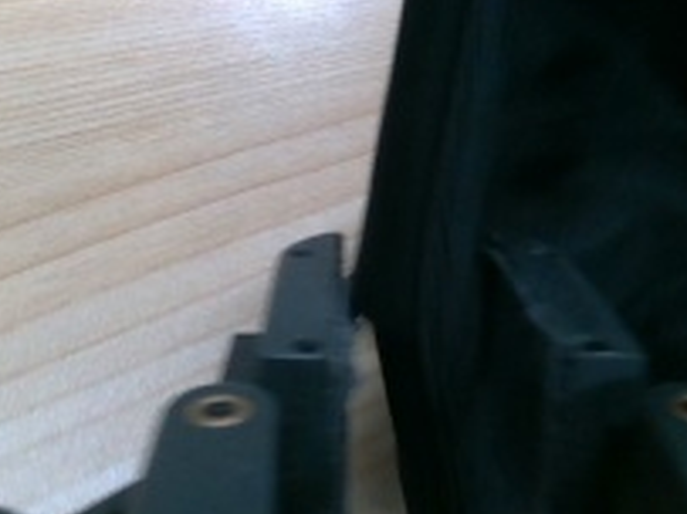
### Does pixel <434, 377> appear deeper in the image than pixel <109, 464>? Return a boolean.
false

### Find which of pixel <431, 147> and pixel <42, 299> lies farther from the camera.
Pixel <42, 299>, I'd say.

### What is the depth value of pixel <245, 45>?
About 7.2 inches.

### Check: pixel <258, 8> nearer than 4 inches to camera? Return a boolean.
false

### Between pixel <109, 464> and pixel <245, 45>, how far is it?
They're about 4.2 inches apart.

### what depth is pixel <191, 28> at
Depth: 7.2 inches.

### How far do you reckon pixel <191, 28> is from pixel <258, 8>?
The distance is about 0.8 inches.

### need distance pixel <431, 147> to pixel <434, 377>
My estimate is 1.1 inches.

